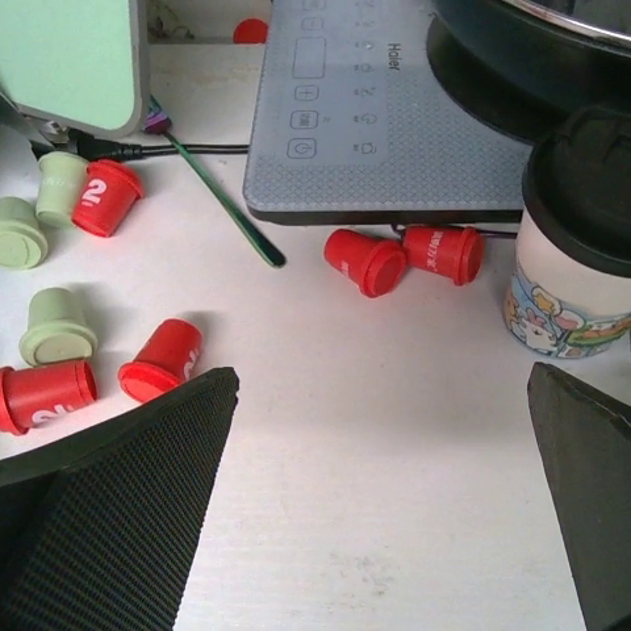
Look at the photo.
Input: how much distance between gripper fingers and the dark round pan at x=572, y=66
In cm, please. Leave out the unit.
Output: 18.4
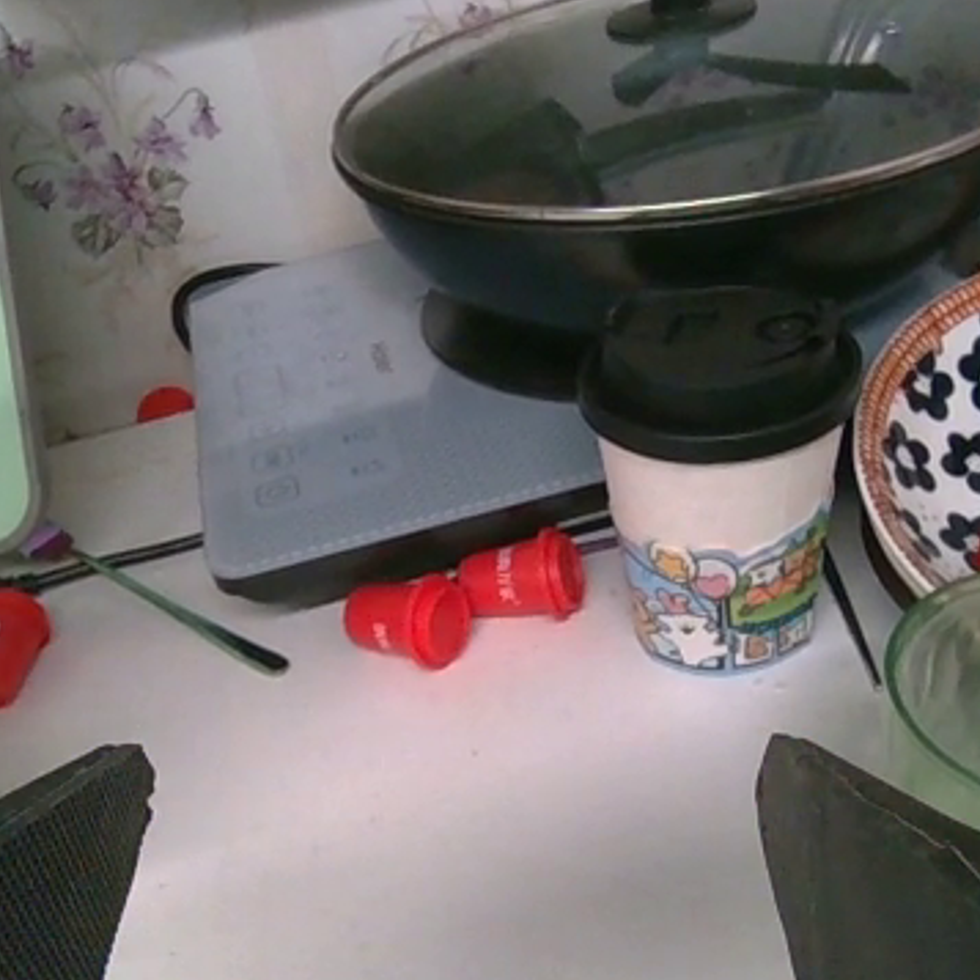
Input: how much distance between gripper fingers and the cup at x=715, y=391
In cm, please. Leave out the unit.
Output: 20.3
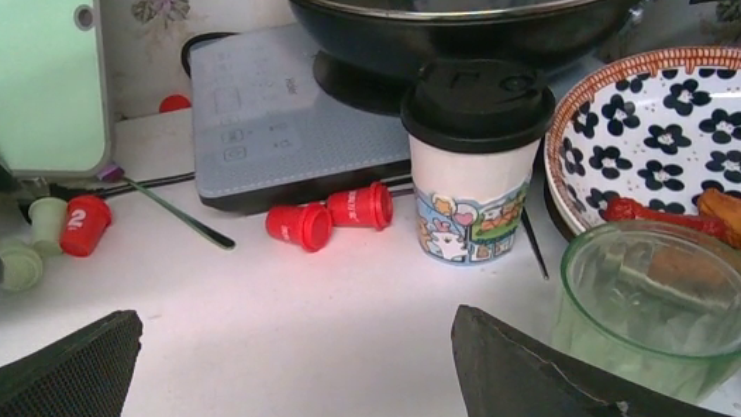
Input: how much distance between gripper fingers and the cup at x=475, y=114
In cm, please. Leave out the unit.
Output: 20.6
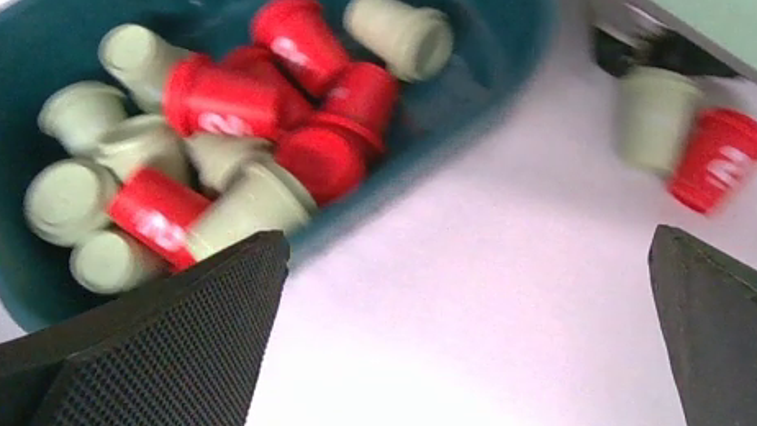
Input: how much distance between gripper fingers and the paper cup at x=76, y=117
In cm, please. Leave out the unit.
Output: 22.3
